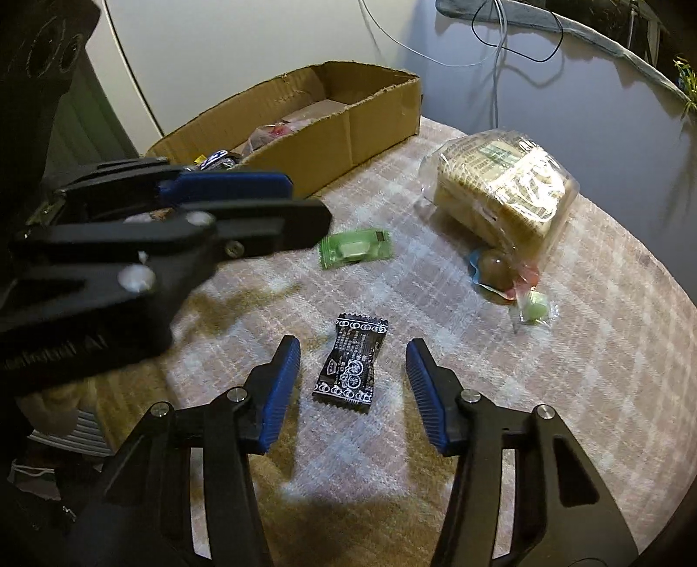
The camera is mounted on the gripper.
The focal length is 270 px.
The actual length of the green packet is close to 4.8 centimeters.
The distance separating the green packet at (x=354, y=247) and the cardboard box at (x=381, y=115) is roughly 12.0 centimeters.
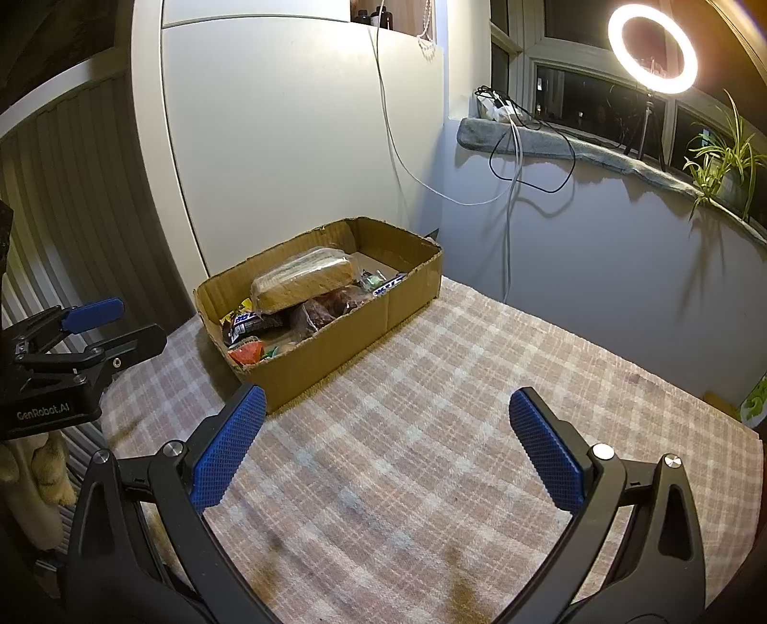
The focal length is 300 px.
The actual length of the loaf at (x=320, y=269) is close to 11.4 centimeters.
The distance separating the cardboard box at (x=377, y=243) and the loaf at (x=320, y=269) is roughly 13.9 centimeters.
